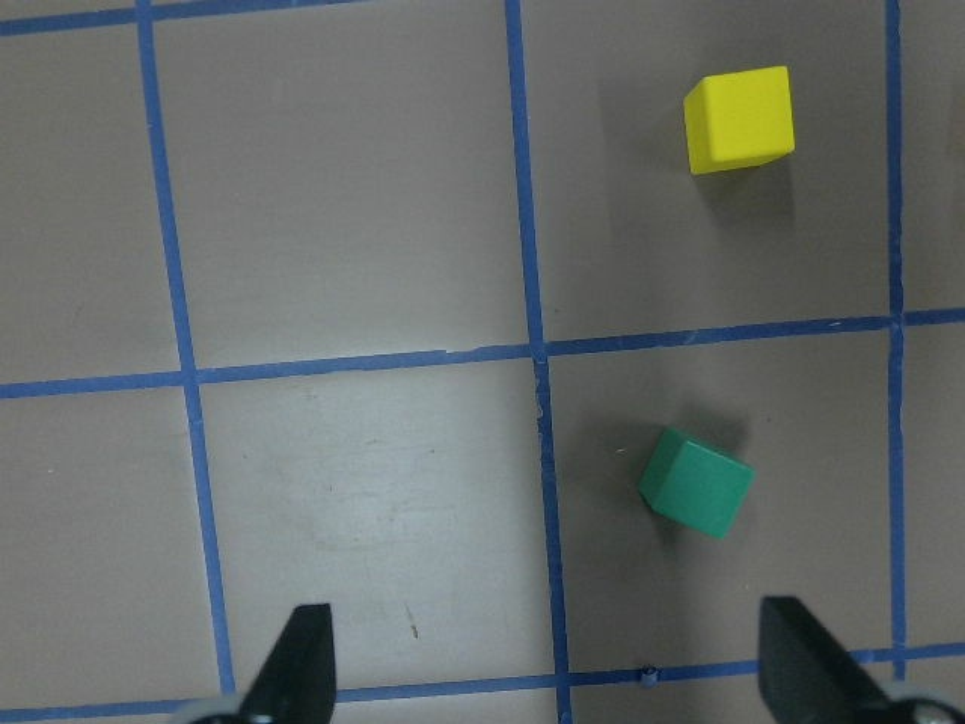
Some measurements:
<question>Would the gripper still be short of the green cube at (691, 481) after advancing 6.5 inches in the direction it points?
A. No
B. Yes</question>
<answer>B.</answer>
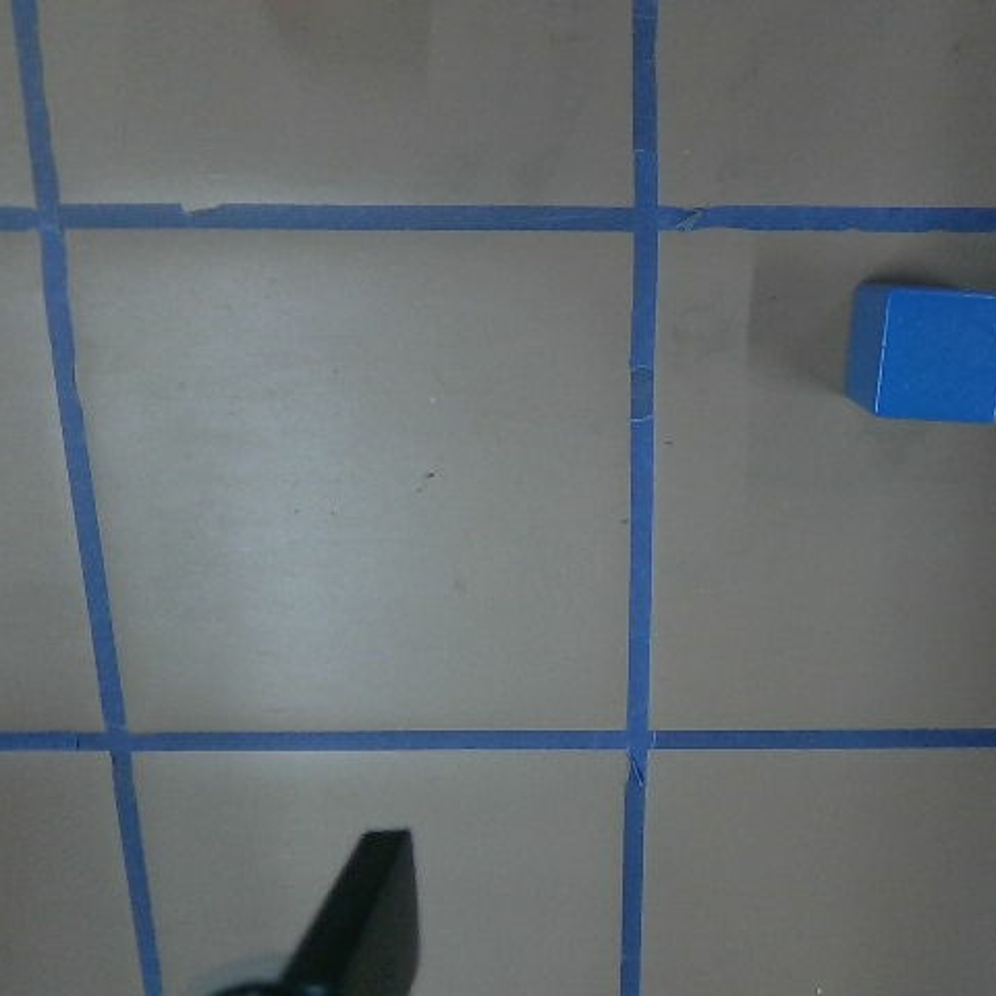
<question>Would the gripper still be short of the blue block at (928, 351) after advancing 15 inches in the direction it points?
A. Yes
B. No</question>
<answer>B.</answer>
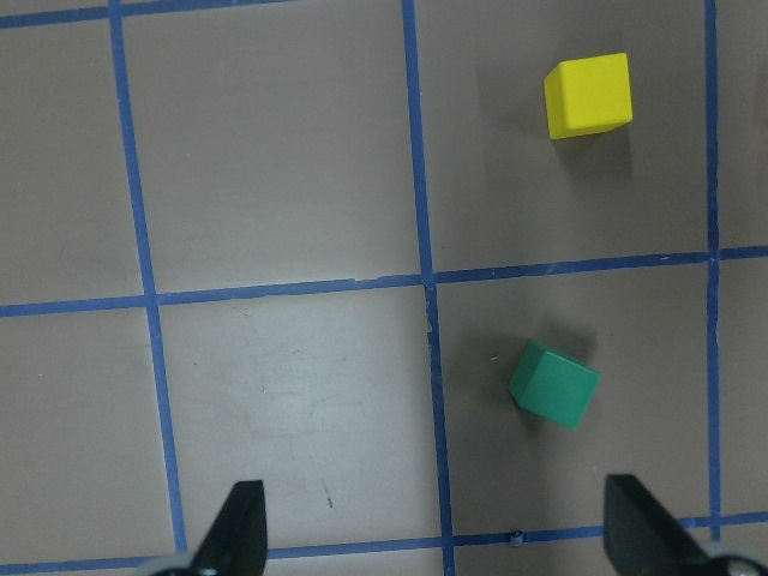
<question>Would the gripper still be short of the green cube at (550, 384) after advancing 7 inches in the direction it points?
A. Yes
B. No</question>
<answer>A.</answer>
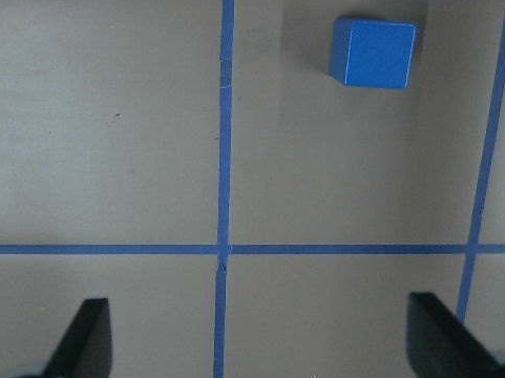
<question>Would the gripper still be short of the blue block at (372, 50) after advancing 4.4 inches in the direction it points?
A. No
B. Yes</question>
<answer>B.</answer>
